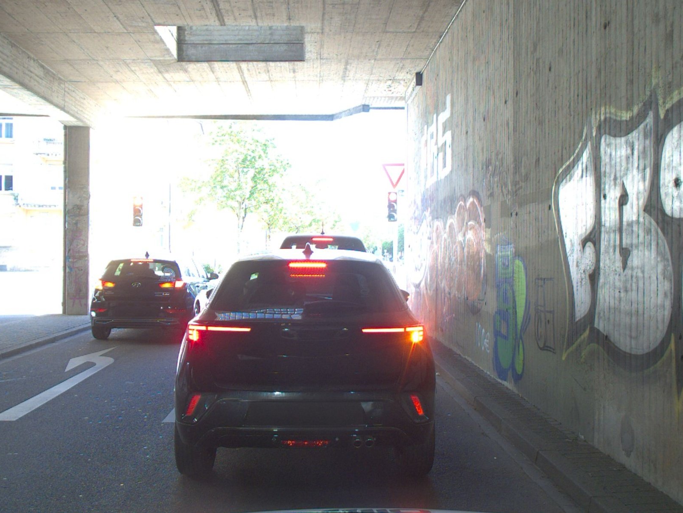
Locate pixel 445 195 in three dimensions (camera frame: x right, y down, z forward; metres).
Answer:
(1.72, -0.96, 11.37)

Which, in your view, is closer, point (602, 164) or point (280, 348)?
point (280, 348)

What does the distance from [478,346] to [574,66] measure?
4.28m

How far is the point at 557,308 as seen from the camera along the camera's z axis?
6262mm

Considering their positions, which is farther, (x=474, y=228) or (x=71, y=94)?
(x=71, y=94)

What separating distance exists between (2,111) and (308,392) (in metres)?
15.6

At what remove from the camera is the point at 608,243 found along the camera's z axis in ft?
17.1

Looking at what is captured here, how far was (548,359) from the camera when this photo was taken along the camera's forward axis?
643 cm

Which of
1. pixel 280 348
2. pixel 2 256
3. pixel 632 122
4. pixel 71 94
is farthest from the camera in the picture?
pixel 2 256

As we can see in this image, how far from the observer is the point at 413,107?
15.0 m

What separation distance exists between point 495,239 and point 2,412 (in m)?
5.63

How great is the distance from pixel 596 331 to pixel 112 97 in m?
12.6

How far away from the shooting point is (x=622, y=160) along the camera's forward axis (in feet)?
16.2

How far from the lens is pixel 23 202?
46295 mm

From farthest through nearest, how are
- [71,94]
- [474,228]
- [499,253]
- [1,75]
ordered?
1. [71,94]
2. [1,75]
3. [474,228]
4. [499,253]

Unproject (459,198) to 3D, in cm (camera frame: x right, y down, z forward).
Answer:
(178, -83, 1035)

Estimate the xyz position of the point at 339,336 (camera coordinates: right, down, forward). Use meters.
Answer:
(-0.01, 0.47, 4.24)

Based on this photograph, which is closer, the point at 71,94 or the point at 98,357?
the point at 98,357

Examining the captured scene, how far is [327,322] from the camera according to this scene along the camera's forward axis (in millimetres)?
4294

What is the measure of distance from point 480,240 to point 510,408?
9.70 ft

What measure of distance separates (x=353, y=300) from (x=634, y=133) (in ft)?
7.43

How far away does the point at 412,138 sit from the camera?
50.1 feet

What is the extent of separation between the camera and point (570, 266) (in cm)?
589
